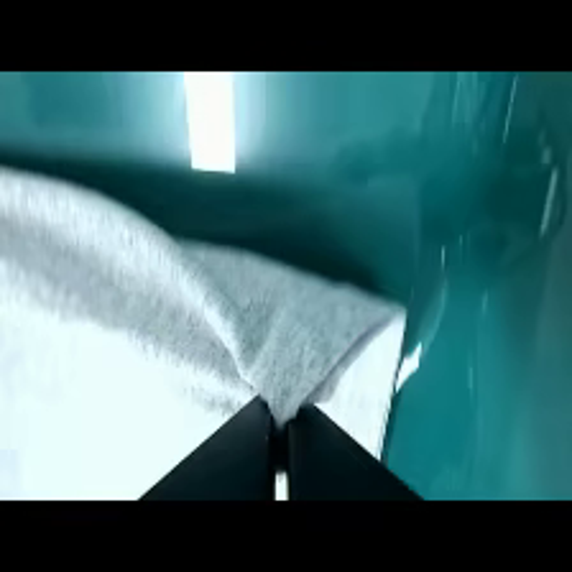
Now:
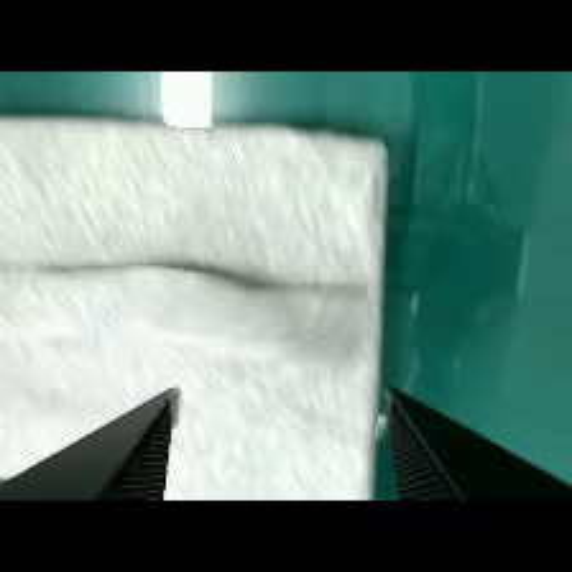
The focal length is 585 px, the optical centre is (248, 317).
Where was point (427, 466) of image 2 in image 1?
on the gripper
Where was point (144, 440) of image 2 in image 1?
on the gripper
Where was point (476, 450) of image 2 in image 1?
on the gripper
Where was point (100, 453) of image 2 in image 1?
on the gripper
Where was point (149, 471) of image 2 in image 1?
on the gripper
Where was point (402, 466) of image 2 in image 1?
on the gripper
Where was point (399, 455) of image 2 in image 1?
on the gripper
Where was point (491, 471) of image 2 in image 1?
on the gripper
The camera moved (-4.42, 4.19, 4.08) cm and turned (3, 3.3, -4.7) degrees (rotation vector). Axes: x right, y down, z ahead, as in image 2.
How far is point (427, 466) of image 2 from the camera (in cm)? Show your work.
In image 1: it moves with the camera, so can't triangulate
Depth by eye ≈ 14.0 cm
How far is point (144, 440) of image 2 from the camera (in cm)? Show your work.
In image 1: it moves with the camera, so can't triangulate
Depth by eye ≈ 13.4 cm
